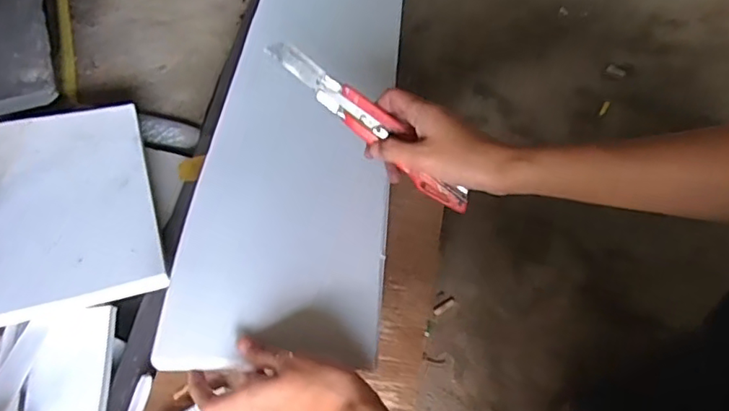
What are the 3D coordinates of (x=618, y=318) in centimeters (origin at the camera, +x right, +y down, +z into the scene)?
(26.2, 11.7, 57.6)

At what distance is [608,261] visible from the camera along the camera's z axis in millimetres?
625

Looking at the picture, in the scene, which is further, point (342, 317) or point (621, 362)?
point (621, 362)

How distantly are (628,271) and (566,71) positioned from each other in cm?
26.7

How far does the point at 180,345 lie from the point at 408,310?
0.204m

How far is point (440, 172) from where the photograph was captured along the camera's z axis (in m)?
0.418

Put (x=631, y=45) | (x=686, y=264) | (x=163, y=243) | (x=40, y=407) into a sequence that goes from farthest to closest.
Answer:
(x=631, y=45) > (x=686, y=264) > (x=163, y=243) > (x=40, y=407)

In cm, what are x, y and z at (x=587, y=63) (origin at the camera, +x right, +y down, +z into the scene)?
(28.8, -18.2, 73.8)

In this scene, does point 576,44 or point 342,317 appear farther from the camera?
point 576,44

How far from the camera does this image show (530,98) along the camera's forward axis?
2.317 feet

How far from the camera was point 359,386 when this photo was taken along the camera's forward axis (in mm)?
355

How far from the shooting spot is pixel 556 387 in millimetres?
551

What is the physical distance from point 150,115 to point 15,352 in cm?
32.5

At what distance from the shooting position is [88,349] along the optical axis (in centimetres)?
50.2

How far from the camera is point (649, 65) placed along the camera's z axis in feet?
2.446

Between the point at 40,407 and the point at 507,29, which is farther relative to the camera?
the point at 507,29

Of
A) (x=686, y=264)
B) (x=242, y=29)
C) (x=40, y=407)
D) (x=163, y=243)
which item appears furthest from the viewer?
(x=242, y=29)

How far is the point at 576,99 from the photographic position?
715 millimetres

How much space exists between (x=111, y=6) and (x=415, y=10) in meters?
0.410

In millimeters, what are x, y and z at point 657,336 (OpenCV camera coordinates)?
(296, 132, 562)

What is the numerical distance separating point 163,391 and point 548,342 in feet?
1.227

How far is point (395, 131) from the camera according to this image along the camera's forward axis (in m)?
0.453

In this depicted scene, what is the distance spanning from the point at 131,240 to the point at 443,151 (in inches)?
12.22
